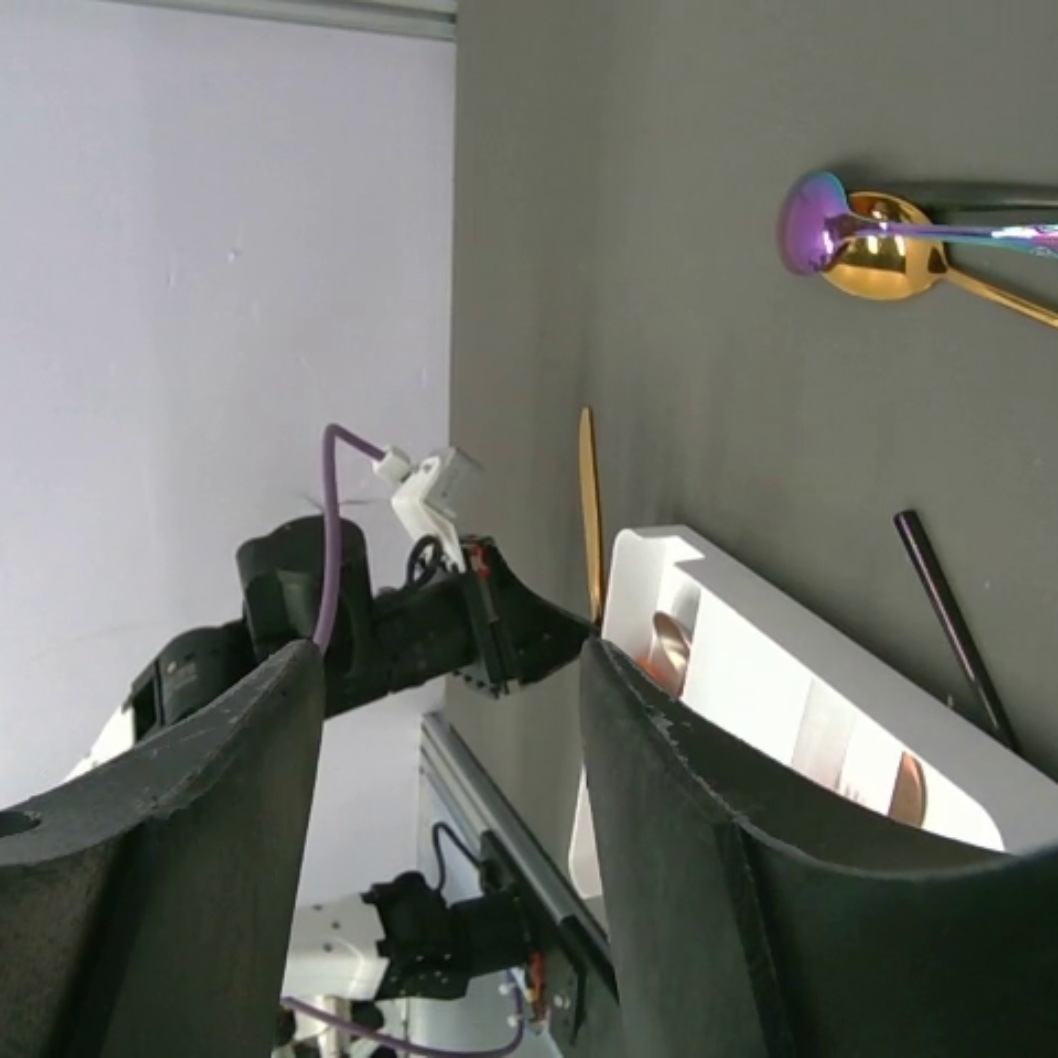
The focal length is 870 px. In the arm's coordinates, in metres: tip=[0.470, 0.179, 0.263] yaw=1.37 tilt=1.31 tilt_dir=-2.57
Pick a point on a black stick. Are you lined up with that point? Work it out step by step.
Black stick: at (992, 721)
Spot straight below the gripper: right of the picture
Offset right in the picture ≈ -0.079 m
Offset up in the picture ≈ -0.066 m
Picture right, in the arm's axes = (cos(yaw), sin(yaw)) = (cos(1.37), sin(1.37)) = (0.199, 0.980)
Picture up, in the arm's axes = (-sin(yaw), cos(yaw)) = (-0.980, 0.199)
Move = offset right * picture right + offset up * picture up = -0.079 * (0.199, 0.980) + (-0.066) * (-0.980, 0.199) = (0.049, -0.091) m
Goal = tip + move = (0.470, 0.179) + (0.049, -0.091) = (0.519, 0.088) m
Length of the move = sqrt(0.049^2 + (-0.091)^2) = 0.103 m
Lined up (within 0.02 m)? 0.103 >= 0.02, so no
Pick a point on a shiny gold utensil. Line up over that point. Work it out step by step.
Shiny gold utensil: at (880, 270)
Spot straight below the gripper: right of the picture
Offset right in the picture ≈ -0.129 m
Offset up in the picture ≈ 0.105 m
Picture right, in the arm's axes = (cos(yaw), sin(yaw)) = (cos(1.37), sin(1.37)) = (0.199, 0.980)
Picture up, in the arm's axes = (-sin(yaw), cos(yaw)) = (-0.980, 0.199)
Move = offset right * picture right + offset up * picture up = -0.129 * (0.199, 0.980) + 0.105 * (-0.980, 0.199) = (-0.129, -0.106) m
Goal = tip + move = (0.470, 0.179) + (-0.129, -0.106) = (0.341, 0.073) m
Length of the move = sqrt((-0.129)^2 + (-0.106)^2) = 0.167 m
Already lined up (within 0.02 m)? 0.167 >= 0.02, so no
